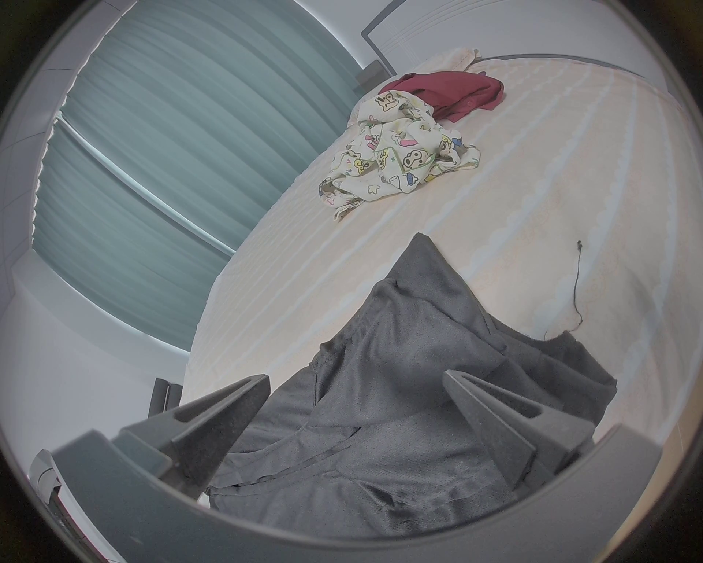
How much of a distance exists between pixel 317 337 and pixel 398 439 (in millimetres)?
161

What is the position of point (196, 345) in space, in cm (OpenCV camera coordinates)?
(-82.1, 33.8, 79.9)

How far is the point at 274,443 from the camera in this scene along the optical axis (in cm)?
17.2

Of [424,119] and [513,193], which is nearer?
[513,193]

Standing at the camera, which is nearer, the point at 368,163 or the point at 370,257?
the point at 370,257

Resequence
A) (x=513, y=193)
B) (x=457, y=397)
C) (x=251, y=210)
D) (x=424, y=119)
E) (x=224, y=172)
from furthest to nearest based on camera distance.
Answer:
(x=251, y=210), (x=224, y=172), (x=424, y=119), (x=513, y=193), (x=457, y=397)

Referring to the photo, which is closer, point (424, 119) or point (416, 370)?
point (416, 370)

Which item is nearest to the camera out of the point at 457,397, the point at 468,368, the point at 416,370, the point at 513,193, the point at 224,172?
the point at 457,397

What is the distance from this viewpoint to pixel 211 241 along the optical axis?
4.403 feet

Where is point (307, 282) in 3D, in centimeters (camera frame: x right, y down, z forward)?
(-7.7, 0.2, 32.9)

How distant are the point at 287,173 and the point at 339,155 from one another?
3.880 ft

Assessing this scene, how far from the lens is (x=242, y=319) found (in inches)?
18.10

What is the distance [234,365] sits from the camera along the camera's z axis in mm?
370

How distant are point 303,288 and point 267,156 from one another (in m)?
1.35

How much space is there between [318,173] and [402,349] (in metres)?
0.79

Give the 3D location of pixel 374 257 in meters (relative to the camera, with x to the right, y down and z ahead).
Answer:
(0.031, -0.031, 0.249)

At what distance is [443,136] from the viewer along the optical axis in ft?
0.68

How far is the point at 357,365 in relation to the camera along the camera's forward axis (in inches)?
6.40

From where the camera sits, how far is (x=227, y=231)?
1359mm

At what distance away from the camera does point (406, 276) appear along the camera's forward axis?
0.19 meters

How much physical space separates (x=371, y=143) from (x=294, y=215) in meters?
0.39

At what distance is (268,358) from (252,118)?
1526 millimetres

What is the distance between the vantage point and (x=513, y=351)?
0.10 metres
